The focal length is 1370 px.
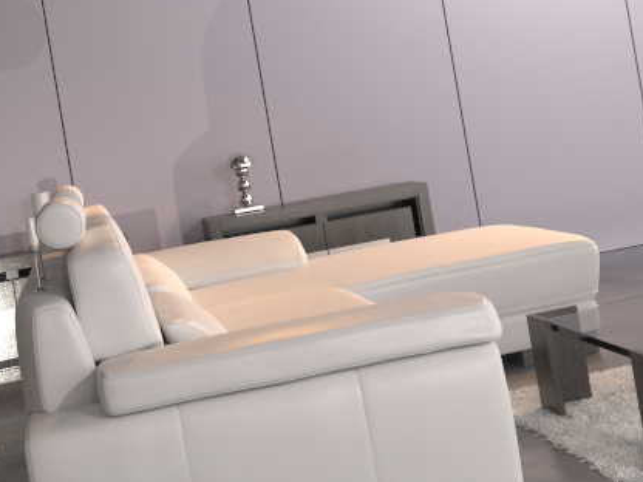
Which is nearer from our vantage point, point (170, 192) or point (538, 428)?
point (538, 428)

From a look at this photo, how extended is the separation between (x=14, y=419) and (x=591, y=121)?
3414 mm

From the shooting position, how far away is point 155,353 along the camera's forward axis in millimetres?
2714

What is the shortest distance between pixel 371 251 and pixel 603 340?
185 cm

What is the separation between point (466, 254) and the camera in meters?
4.63

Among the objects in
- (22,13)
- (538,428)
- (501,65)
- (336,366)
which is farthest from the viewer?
(501,65)

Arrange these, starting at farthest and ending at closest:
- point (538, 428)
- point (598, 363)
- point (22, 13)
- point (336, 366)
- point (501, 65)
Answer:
point (501, 65) → point (22, 13) → point (598, 363) → point (538, 428) → point (336, 366)

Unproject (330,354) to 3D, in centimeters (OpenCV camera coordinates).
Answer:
(2, 21, 265)

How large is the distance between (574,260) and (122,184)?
111 inches

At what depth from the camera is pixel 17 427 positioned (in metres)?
5.19

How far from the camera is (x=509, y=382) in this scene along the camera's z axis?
14.7ft

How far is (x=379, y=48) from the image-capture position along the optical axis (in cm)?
694

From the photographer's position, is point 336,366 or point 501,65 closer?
point 336,366

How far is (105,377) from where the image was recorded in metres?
2.61

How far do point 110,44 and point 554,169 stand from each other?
7.79 feet

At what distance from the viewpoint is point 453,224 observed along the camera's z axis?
278 inches

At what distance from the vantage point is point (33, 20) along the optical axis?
21.8 feet

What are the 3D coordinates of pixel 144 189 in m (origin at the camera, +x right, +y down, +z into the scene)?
(-0.87, -0.26, 6.78)

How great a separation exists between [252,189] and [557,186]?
63.1 inches

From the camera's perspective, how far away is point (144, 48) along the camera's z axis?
674 centimetres

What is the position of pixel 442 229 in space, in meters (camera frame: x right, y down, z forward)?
(0.62, -0.06, 7.05)

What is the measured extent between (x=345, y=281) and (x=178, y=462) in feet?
6.46

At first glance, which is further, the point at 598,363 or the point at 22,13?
the point at 22,13
